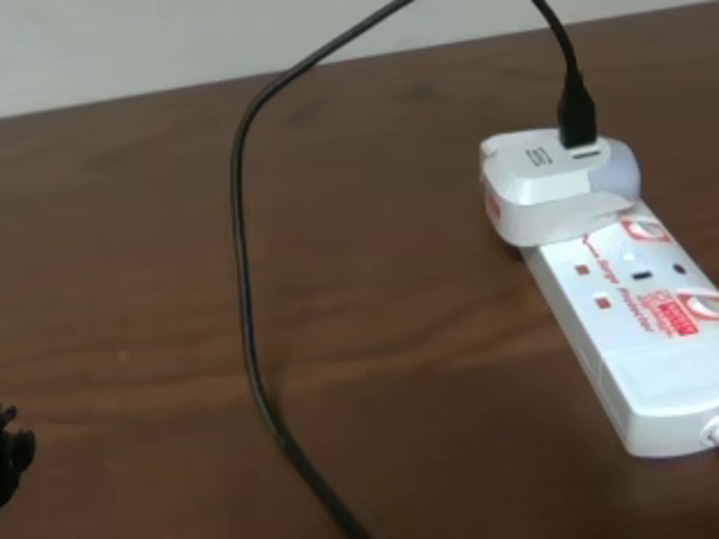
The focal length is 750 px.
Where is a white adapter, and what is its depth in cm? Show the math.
Pixel: (558, 192)
Opposite edges: (484, 195), (637, 172)
Size in the image = √((637 − 484)² + (195 − 172)²) = 155 px
Physical size ≈ 7.2 cm
Distance = focal length × physical size ÷ size in the image = 750 × 7.2 ÷ 155 = 34.8 cm
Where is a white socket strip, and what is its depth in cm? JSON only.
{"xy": [671, 353], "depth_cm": 28.0}
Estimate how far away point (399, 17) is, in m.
0.611
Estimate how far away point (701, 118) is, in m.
0.479
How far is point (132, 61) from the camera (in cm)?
59.8
